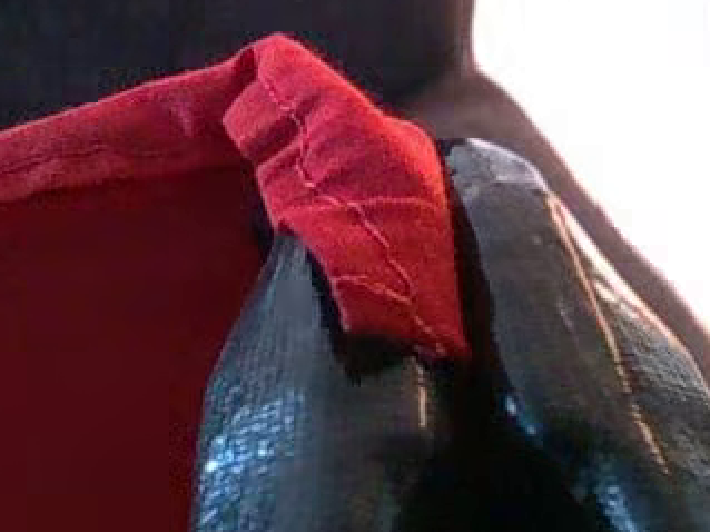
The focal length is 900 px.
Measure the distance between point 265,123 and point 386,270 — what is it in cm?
2.9

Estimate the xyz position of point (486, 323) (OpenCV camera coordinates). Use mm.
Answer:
(9, 4, 63)

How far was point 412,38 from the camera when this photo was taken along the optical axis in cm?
86.1

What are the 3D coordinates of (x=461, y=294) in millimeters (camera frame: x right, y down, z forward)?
(8, 2, 67)

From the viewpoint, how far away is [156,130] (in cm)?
9.8

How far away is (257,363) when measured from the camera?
6.2 cm

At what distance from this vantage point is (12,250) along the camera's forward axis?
0.340 feet

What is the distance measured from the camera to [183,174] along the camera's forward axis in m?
0.10

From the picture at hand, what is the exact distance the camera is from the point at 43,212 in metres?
0.10

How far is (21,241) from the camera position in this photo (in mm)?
103

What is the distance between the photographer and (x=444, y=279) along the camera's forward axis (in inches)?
2.67

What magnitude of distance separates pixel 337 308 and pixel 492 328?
11mm

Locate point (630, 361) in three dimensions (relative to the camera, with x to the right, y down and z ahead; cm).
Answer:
(1.8, 0.6, 6.2)

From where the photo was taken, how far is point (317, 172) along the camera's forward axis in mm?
76
